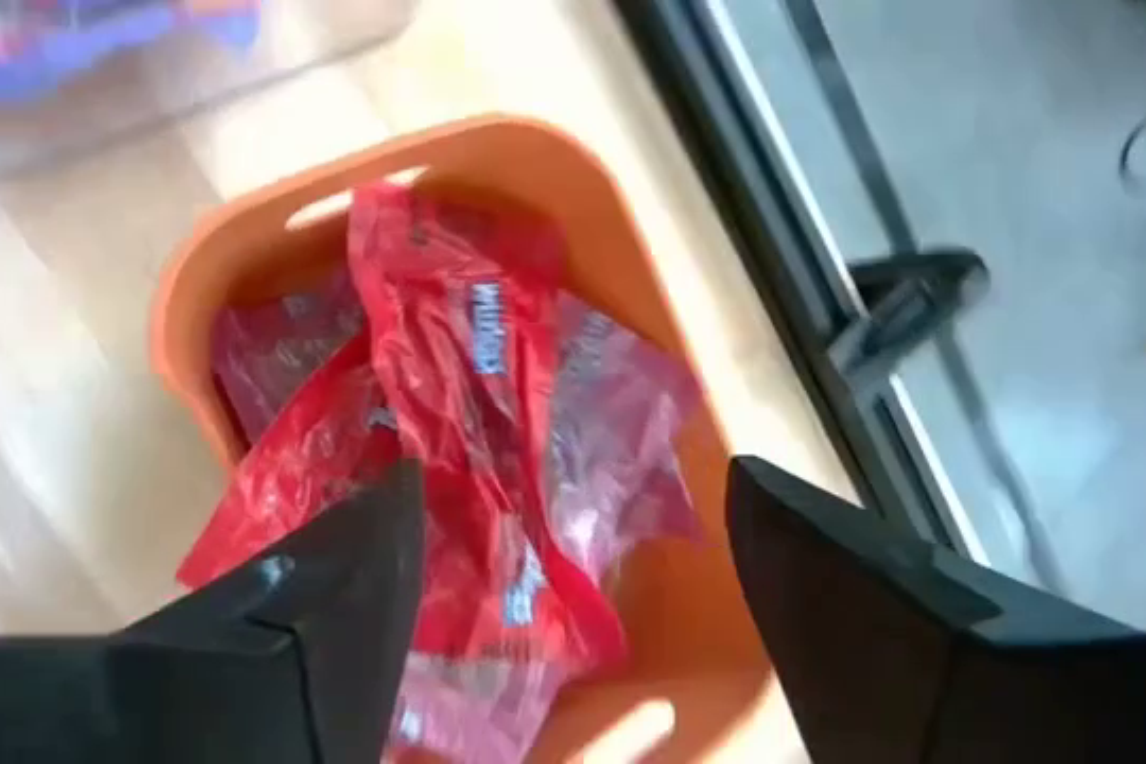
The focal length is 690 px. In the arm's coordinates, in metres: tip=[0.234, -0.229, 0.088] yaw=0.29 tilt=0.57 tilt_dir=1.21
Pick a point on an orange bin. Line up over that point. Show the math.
Orange bin: pixel (194, 276)
Spot straight below the gripper: (499, 476)
Offset right in the picture ~ -0.062 m
Offset up in the picture ~ 0.039 m
Picture right, in the arm's axes = (cos(yaw), sin(yaw)) = (cos(0.29), sin(0.29)) = (0.958, 0.286)
Picture up, in the arm's axes = (-sin(yaw), cos(yaw)) = (-0.286, 0.958)
Move = offset right * picture right + offset up * picture up = -0.062 * (0.958, 0.286) + 0.039 * (-0.286, 0.958) = (-0.071, 0.020) m
New position = tip + move = (0.234, -0.229) + (-0.071, 0.020) = (0.163, -0.209) m
Distance to move = sqrt((-0.071)**2 + 0.020**2) = 0.074 m
Lined up before the move (within 0.02 m)? 0.074 >= 0.02, so no
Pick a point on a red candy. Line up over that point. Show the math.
Red candy: pixel (470, 444)
Spot straight below the gripper: (499, 476)
Offset right in the picture ~ -0.006 m
Offset up in the picture ~ 0.007 m
Picture right, in the arm's axes = (cos(yaw), sin(yaw)) = (cos(0.29), sin(0.29)) = (0.958, 0.286)
Picture up, in the arm's axes = (-sin(yaw), cos(yaw)) = (-0.286, 0.958)
Move = offset right * picture right + offset up * picture up = -0.006 * (0.958, 0.286) + 0.007 * (-0.286, 0.958) = (-0.008, 0.005) m
New position = tip + move = (0.234, -0.229) + (-0.008, 0.005) = (0.226, -0.224) m
Distance to move = sqrt((-0.008)**2 + 0.005**2) = 0.009 m
Lined up before the move (within 0.02 m)? 0.009 < 0.02, so yes
